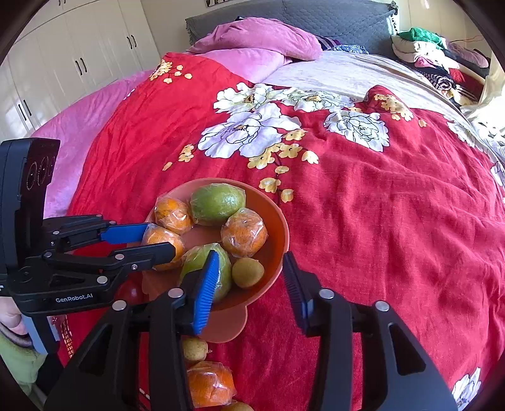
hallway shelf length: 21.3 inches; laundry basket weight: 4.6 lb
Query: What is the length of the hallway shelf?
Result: The hallway shelf is 21.3 inches long.
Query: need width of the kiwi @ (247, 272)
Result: About 2.6 centimeters across.
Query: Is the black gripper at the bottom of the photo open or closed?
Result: The gripper is open, with its jaws spread apart.
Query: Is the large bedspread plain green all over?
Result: No, it is mostly red with a floral pattern.
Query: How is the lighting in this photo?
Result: Bright and fairly even.
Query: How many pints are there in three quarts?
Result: There are six pints in three quarts.
